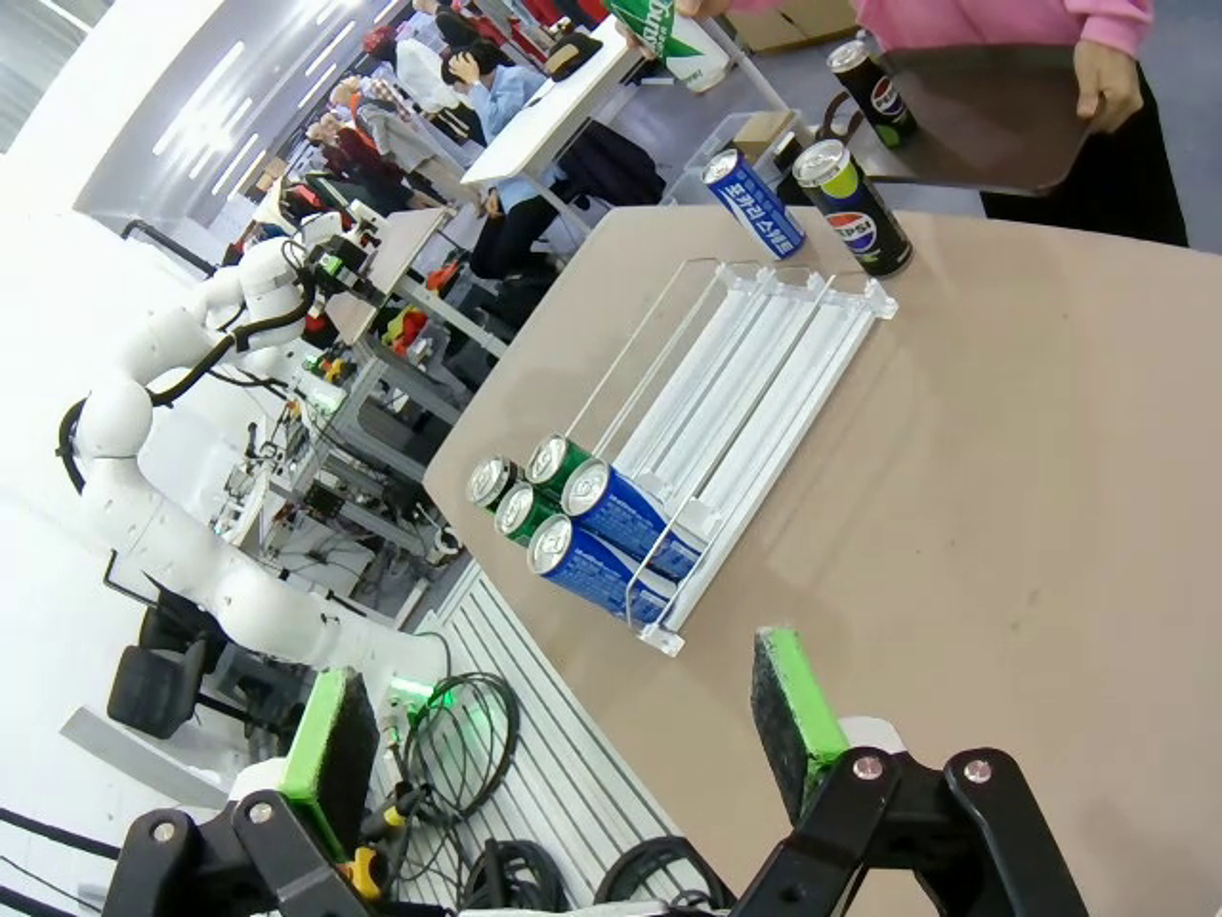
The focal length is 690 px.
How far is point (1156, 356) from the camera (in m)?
0.383
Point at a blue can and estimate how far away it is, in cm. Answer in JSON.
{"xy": [732, 180], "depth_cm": 67.3}
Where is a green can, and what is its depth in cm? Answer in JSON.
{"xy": [558, 457], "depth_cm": 60.0}
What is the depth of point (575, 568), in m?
0.537
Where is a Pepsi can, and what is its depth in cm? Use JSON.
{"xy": [829, 172], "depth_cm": 54.4}
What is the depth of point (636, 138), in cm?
379.5
